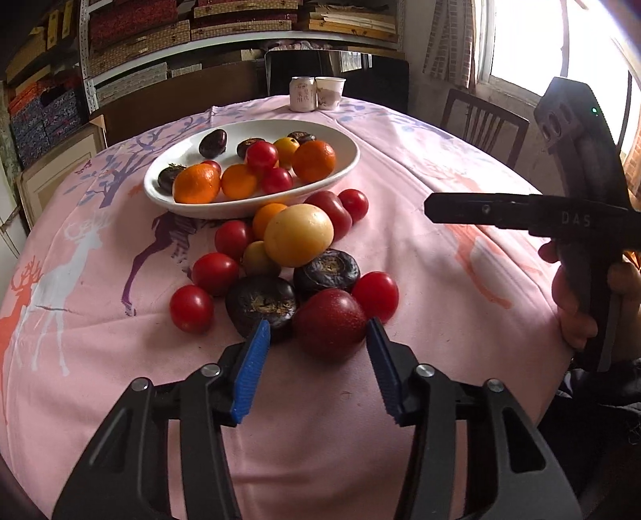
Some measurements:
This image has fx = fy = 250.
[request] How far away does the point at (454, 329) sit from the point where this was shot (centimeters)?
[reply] 13.8 cm
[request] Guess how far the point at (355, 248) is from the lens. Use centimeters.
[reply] 19.5 cm
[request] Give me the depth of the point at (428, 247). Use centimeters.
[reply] 19.4 cm
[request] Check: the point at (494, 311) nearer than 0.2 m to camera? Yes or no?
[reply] yes
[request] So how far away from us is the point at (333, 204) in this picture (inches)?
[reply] 7.0 in
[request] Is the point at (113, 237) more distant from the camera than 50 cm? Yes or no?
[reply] no
